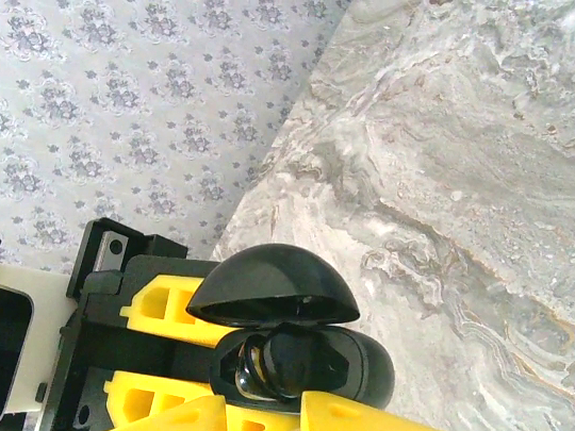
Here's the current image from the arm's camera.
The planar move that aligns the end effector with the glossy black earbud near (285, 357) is 0.5 cm right and 1.1 cm up.
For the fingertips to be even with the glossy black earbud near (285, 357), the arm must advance 0.6 cm.
